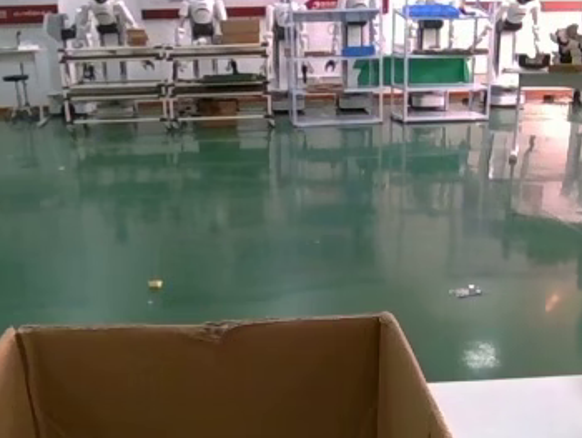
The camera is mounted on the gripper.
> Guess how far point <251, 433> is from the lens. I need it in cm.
The distance between the lens and point <251, 433> is 43.4 centimeters.
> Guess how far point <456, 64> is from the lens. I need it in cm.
The distance between the lens and point <456, 64> is 585.1 centimeters.
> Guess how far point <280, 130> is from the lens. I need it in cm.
The distance between the lens and point <280, 130> is 604.1 centimeters.
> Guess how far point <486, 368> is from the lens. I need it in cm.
The distance between the lens and point <486, 368> is 221.9 centimeters.
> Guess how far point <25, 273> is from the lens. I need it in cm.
The distance between the lens and point <25, 273> is 305.1 centimeters.
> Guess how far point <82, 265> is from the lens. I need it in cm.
The distance between the lens and point <82, 265> is 313.2 centimeters.
